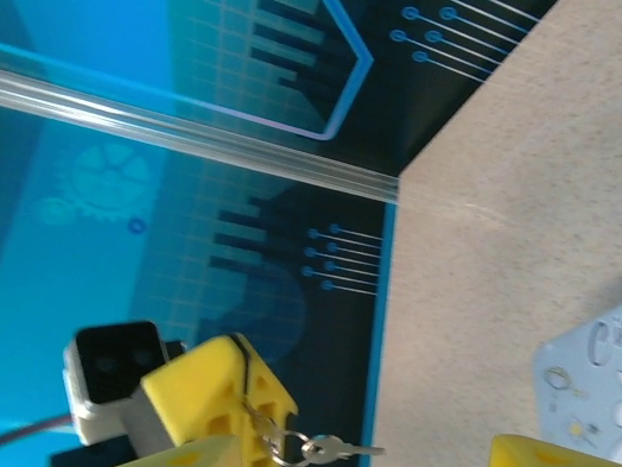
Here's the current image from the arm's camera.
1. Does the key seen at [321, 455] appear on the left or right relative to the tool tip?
Left.
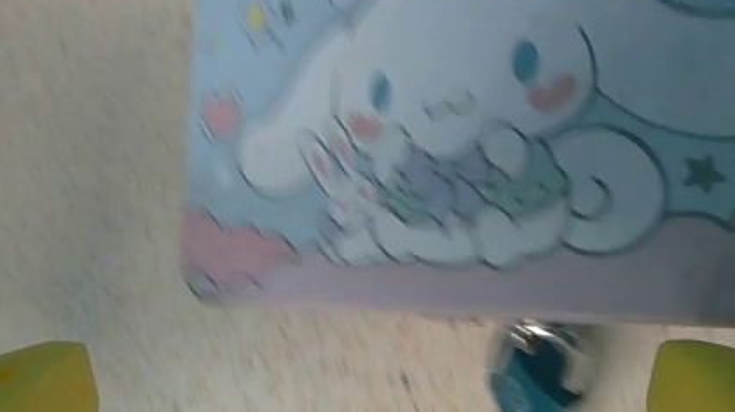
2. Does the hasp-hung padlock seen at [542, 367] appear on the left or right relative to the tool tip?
Right.
